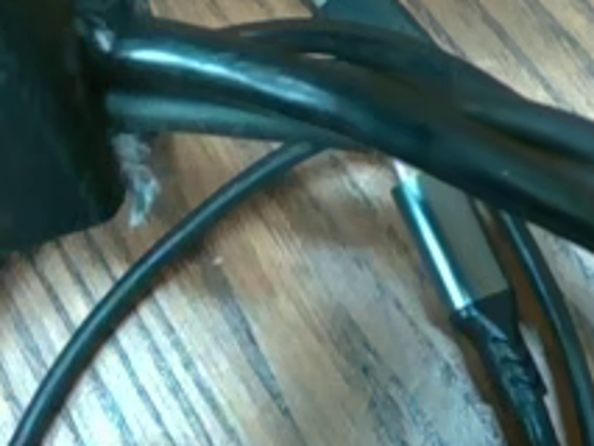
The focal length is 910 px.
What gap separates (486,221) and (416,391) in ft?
0.093

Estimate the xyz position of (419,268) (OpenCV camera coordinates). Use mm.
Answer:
(19, 7, 140)

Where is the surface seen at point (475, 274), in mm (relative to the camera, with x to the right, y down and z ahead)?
(27, 8, 133)

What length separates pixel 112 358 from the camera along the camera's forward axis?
141 millimetres

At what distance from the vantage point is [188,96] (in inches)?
2.68

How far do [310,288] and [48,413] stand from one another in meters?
0.044

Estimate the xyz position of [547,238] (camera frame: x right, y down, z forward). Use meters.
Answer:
(0.040, 0.002, 0.139)

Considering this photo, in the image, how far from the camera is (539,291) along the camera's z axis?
0.446ft

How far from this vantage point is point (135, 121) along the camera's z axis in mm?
71

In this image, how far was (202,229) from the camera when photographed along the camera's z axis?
14.1 centimetres

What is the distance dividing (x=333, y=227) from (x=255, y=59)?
3.03 inches

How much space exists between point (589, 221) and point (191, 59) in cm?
3.3

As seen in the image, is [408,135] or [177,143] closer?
[408,135]

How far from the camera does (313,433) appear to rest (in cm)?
13.7

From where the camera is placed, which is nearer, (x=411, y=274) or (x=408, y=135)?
(x=408, y=135)

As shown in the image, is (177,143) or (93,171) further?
(177,143)

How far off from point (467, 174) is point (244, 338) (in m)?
0.079

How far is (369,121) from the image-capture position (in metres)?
0.066

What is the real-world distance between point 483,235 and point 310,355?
3.2cm

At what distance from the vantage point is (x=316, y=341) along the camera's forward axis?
13.9 centimetres

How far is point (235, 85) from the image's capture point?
6.6cm
